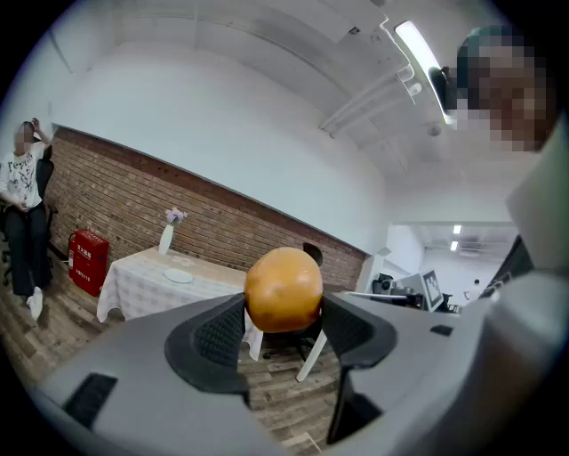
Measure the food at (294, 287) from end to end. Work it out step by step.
Physical size ≈ 5.5 cm
Edge pixels: (244, 290), (322, 286)
Size in the image = √((322 - 244)² + (290 - 286)²) = 78 px
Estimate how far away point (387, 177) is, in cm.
245.2
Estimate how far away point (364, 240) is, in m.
2.081
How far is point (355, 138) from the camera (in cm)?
187.5
